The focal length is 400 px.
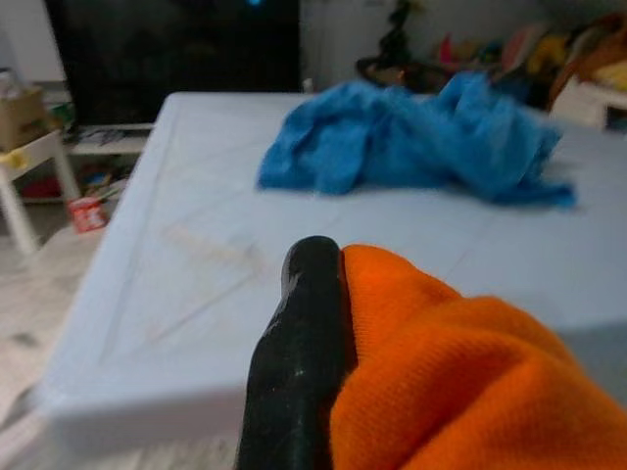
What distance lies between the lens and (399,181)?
0.42 m

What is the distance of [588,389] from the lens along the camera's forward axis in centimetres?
6.6

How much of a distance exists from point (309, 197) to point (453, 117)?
157 mm

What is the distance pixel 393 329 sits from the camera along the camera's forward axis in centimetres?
6.4

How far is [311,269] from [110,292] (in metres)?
0.22

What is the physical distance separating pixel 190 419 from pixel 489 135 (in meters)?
0.33

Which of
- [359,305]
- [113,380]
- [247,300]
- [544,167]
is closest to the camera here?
[359,305]

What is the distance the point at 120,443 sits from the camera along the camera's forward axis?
0.18m

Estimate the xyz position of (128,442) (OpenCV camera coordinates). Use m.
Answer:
(-0.086, 0.095, 0.182)

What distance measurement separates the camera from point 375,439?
0.06m

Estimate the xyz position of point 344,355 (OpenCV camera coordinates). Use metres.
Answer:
(0.004, 0.019, 0.061)

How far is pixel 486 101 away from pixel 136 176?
37.5 centimetres

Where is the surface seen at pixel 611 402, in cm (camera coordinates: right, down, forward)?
(5.0, 2.9, 6.7)

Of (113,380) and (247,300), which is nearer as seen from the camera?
(113,380)

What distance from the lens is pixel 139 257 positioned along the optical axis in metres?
0.29

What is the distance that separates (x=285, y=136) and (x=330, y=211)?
0.10 metres

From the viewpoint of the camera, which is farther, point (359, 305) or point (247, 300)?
point (247, 300)

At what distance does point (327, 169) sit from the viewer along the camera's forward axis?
0.40 metres

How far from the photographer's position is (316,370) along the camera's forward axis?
61 mm

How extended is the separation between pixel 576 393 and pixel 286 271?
0.06 meters

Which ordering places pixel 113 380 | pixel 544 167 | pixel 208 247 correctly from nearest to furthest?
pixel 113 380
pixel 208 247
pixel 544 167

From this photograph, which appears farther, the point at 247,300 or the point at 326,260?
the point at 247,300

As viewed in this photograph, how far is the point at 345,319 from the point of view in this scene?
6.6cm
